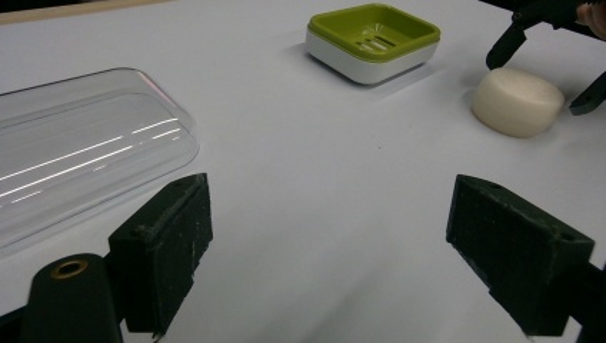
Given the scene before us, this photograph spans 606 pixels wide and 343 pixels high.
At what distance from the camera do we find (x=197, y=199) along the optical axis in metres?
0.085

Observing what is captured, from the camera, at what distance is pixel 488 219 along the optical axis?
0.267 ft

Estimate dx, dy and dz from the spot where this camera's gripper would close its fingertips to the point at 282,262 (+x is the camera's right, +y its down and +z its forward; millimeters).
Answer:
(-21, 41, 53)

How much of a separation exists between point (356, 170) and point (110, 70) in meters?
0.219

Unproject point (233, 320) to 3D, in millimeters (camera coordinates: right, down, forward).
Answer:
(-32, 69, 144)

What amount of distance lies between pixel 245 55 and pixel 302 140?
0.132 meters

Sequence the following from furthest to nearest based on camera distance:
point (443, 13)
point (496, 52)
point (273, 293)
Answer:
point (443, 13)
point (496, 52)
point (273, 293)

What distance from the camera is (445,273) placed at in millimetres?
175

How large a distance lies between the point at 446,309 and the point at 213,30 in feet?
1.094

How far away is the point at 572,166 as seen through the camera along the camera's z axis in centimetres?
25.9

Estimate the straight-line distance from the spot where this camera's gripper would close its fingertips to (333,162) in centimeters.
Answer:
11.1

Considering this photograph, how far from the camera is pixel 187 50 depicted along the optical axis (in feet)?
0.983

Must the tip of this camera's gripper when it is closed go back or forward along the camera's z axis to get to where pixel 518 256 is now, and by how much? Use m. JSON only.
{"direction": "back", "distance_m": 0.041}

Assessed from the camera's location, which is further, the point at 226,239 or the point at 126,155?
the point at 126,155

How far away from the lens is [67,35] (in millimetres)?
289

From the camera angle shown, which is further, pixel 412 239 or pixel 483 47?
pixel 483 47

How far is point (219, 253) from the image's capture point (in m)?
0.165

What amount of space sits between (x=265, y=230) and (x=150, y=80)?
6.68 inches

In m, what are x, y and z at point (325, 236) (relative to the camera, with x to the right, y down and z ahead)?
(0.013, 0.038, 0.181)

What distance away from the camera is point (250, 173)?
20.6cm

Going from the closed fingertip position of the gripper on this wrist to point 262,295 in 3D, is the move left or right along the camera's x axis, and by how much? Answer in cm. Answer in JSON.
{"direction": "left", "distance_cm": 3.0}

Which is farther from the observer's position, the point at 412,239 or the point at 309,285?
the point at 412,239

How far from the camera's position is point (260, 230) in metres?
0.178

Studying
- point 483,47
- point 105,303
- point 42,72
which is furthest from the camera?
point 483,47

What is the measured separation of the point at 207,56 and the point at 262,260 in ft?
0.716

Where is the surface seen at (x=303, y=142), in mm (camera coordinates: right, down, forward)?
(0, -22, 234)
